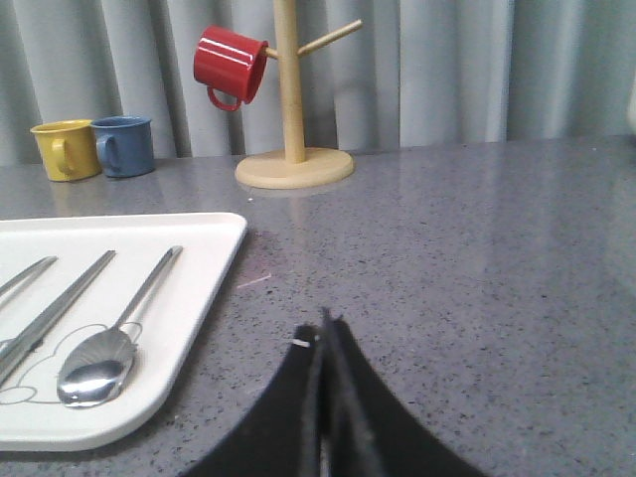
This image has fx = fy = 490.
Query: Tell me the distance between the camera and the surface at (563, 424).
Options: 70 millimetres | 216 millimetres | 379 millimetres | 123 millimetres
Result: 216 millimetres
Query: Is the surface at (316, 253) nearer to the camera than the surface at (236, 55), or the other way round?
Options: the surface at (236, 55) | the surface at (316, 253)
Result: the surface at (316, 253)
Query: Relative to the camera, is the surface at (322, 130) farther off than the surface at (340, 266)?
Options: No | Yes
Result: Yes
Query: Report the depth value at the surface at (263, 146).
Options: 4193 millimetres | 2321 millimetres | 711 millimetres | 1285 millimetres
Result: 711 millimetres
